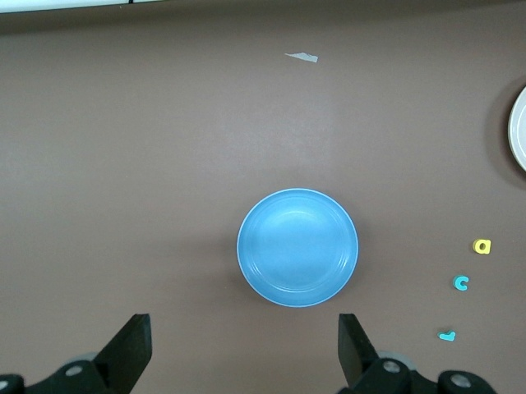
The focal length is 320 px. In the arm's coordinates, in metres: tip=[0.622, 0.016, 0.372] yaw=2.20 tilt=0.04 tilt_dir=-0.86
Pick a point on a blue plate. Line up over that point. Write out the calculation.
Blue plate: at (297, 246)
Where the gripper would land: (269, 217)
Gap right in the picture: about 0.047 m
Gap up in the picture: about -0.051 m
Picture right, in the arm's axes = (cos(yaw), sin(yaw)) = (cos(2.20), sin(2.20)) = (-0.589, 0.808)
Picture up, in the arm's axes = (-sin(yaw), cos(yaw)) = (-0.808, -0.589)
Move = gap right * picture right + gap up * picture up = 0.047 * (-0.589, 0.808) + (-0.051) * (-0.808, -0.589) = (0.014, 0.068) m
Target = tip + move = (0.622, 0.016) + (0.014, 0.068) = (0.636, 0.084) m
Length of the move = sqrt(0.014^2 + 0.068^2) = 0.069 m
Lined up to begin with (within 0.02 m)? 0.069 >= 0.02, so no
